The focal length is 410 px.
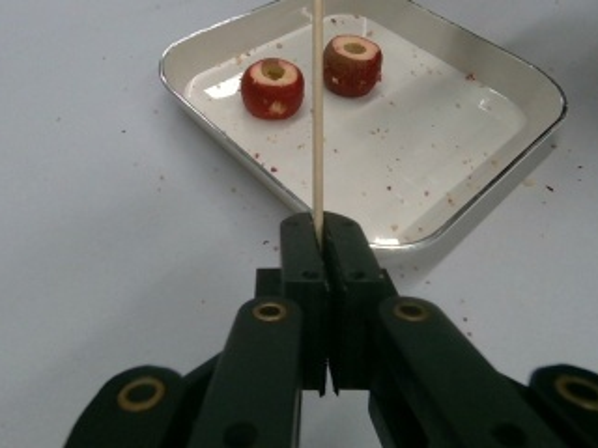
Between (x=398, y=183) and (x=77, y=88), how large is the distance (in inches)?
6.38

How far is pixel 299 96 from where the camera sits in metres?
0.184

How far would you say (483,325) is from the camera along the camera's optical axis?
5.69 inches

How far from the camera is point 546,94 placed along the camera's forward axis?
20.1cm

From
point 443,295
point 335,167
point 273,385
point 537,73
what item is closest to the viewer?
point 273,385

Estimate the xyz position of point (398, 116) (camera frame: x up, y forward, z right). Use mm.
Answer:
(52, 199, 48)

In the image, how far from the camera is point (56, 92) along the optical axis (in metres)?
0.192

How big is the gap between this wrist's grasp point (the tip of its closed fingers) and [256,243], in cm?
4.5

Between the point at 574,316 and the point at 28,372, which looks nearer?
the point at 28,372

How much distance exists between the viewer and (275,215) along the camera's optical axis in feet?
0.534

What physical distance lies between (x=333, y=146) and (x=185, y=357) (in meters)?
0.109

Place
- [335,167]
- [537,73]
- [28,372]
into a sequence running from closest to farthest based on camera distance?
[28,372]
[335,167]
[537,73]

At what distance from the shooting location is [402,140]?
0.623ft

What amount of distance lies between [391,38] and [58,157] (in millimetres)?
190

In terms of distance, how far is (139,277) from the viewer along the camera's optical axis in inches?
5.57

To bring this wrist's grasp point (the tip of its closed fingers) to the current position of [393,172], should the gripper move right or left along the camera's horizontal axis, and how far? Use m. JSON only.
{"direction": "right", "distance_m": 0.038}

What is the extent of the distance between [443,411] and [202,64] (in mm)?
200

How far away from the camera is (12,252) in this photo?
142 millimetres

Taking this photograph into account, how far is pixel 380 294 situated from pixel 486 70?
0.196 metres

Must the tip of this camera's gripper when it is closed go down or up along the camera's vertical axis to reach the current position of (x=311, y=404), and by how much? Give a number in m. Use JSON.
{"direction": "down", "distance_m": 0.047}

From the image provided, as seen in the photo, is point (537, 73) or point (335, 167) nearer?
point (335, 167)

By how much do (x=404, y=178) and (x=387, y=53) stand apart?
0.093 metres

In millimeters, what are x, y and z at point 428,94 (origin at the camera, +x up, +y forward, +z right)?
(67, 212, 66)

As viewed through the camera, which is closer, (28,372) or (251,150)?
(28,372)

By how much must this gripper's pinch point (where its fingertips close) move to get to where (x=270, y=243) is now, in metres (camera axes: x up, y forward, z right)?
(0.000, 0.041, -0.014)

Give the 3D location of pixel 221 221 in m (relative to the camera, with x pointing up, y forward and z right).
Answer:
(0.001, 0.159, -0.031)

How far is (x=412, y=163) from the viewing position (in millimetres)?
182
